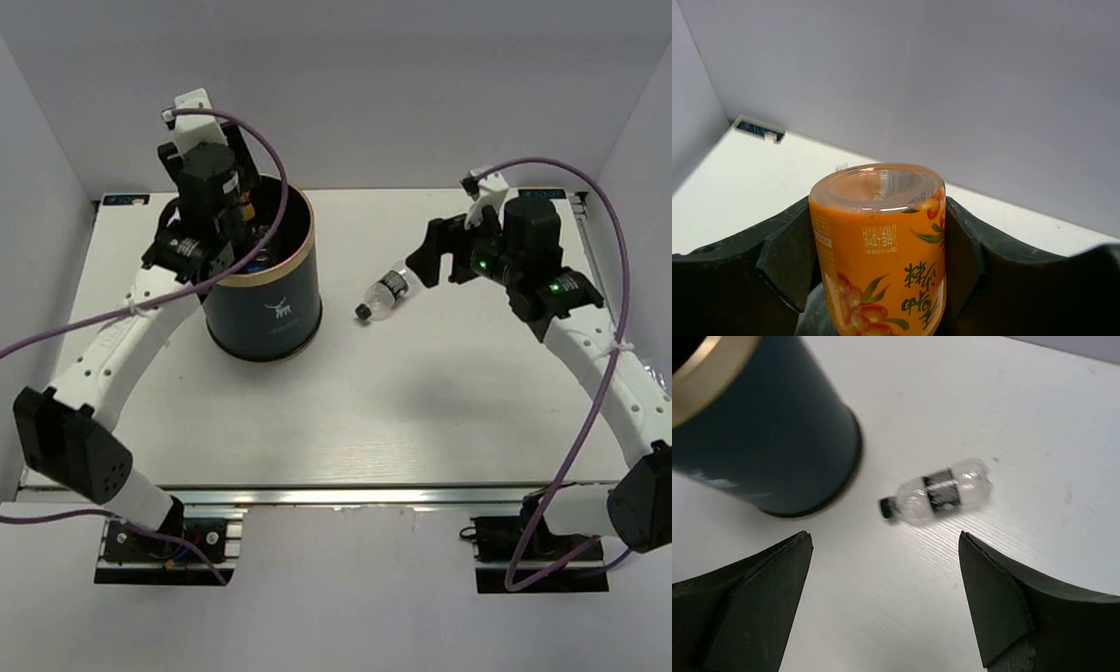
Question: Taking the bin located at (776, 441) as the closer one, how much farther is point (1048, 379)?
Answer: 138 mm

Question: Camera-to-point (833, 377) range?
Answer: 526 mm

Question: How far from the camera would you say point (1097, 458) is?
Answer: 381 mm

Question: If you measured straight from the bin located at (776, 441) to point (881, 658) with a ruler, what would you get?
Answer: 306 mm

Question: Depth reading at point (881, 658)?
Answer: 370 mm

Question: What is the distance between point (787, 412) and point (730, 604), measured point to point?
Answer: 249 mm

